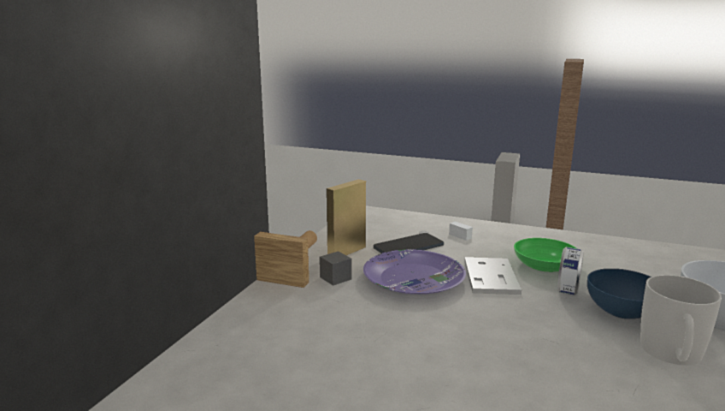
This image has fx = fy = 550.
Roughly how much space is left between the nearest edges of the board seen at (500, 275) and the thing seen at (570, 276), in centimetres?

6.3 cm.

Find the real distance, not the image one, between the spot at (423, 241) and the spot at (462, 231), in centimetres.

9.9 cm.

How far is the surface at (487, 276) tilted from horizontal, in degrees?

1°.

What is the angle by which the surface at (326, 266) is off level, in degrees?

89°.

